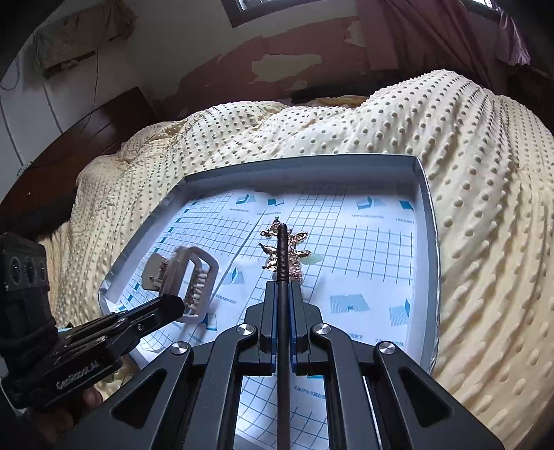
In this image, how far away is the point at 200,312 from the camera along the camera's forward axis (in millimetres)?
162

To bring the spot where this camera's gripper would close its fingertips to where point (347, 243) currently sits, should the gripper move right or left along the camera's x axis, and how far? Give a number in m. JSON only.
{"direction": "right", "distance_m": 0.055}

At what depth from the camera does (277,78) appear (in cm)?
90.7

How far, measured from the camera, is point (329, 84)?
0.851 meters

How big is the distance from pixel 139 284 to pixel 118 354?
189 mm

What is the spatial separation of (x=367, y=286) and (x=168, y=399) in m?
0.136

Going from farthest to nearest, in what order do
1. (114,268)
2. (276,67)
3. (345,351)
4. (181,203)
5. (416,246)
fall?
(276,67) → (181,203) → (114,268) → (416,246) → (345,351)

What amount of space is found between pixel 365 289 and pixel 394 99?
0.264m

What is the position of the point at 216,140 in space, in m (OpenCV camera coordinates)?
(-0.142, -0.214, 0.442)

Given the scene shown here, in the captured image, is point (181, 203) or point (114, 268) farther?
point (181, 203)

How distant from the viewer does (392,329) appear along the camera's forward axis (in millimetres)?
111

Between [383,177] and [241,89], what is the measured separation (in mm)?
1168

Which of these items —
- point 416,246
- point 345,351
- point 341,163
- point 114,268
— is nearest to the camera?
point 345,351

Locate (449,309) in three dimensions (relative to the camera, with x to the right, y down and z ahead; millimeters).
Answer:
(109, 48, 97)

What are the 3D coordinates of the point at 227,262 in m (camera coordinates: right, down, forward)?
(-0.050, 0.028, 0.202)

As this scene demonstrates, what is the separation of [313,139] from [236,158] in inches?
6.00

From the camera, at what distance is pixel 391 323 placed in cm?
11.4

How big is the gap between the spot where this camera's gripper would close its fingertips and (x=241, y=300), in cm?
5.4

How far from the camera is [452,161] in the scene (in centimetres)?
15.3

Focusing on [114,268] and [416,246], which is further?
[114,268]

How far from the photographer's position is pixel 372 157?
0.183 meters

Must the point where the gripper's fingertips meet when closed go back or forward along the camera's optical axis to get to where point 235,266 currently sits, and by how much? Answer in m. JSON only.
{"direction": "forward", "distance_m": 0.067}

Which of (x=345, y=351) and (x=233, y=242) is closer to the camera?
(x=345, y=351)

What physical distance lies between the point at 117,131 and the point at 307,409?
5.197ft

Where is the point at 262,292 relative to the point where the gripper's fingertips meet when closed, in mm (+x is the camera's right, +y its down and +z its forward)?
(-14, 11, 38)

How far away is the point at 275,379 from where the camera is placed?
0.116 m

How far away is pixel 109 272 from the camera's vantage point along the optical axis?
231 mm
